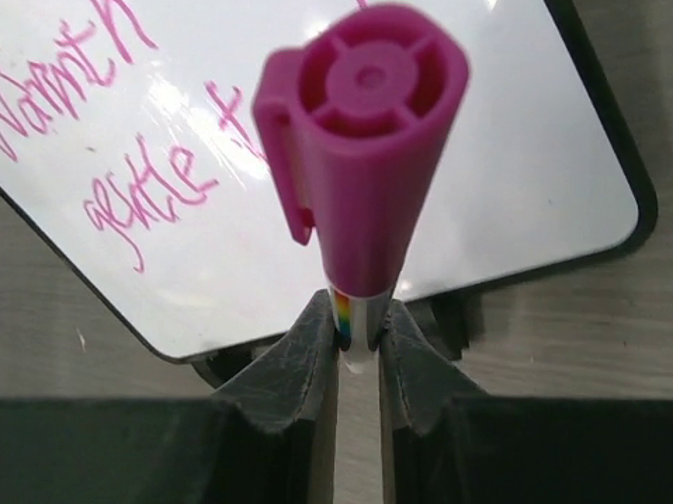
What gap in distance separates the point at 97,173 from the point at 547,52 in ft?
0.687

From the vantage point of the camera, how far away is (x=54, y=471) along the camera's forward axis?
3.3 centimetres

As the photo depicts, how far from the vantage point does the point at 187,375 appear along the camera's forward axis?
38.1 centimetres

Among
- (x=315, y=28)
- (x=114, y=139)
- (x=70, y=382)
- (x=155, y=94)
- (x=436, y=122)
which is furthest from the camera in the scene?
(x=70, y=382)

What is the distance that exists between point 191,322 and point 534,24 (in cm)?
23.7

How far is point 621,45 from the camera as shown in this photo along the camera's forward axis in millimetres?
199

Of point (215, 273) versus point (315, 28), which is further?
point (215, 273)

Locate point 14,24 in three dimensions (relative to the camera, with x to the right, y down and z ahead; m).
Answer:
(-0.132, -0.094, 0.231)

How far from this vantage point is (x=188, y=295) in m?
0.299

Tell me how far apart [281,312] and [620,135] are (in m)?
0.174

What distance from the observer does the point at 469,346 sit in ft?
0.800

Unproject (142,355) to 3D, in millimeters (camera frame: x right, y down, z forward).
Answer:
(-143, 77, 415)

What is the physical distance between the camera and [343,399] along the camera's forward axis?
29.3cm

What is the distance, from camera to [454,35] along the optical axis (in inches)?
6.37

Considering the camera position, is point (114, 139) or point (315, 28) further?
point (114, 139)

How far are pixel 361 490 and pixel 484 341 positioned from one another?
0.361 ft

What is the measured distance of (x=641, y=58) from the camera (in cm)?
19.5

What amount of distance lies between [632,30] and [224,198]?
0.177m

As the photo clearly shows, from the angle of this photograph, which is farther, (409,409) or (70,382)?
(70,382)

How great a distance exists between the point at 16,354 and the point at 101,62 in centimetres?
44.2

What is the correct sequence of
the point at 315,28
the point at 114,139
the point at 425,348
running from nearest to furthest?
the point at 425,348
the point at 315,28
the point at 114,139

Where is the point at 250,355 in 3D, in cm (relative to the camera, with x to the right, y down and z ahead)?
(-5.1, 6.2, 33.3)

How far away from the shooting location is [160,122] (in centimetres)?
23.2
